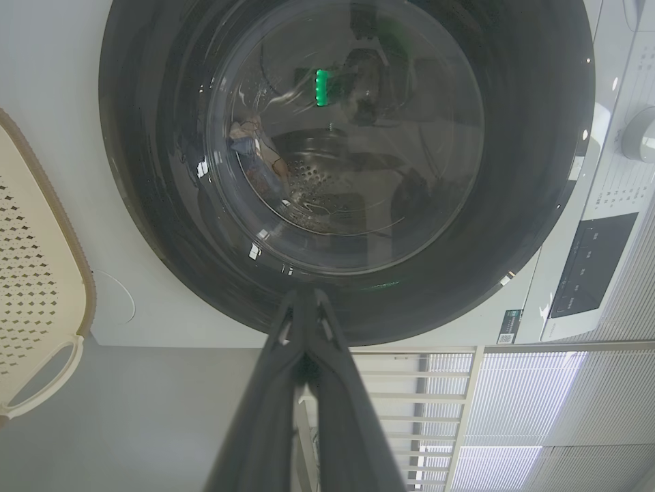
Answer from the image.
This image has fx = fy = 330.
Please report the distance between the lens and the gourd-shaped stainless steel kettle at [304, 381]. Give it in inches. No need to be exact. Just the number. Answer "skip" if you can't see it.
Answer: skip
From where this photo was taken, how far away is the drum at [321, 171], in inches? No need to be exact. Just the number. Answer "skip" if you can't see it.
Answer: 16
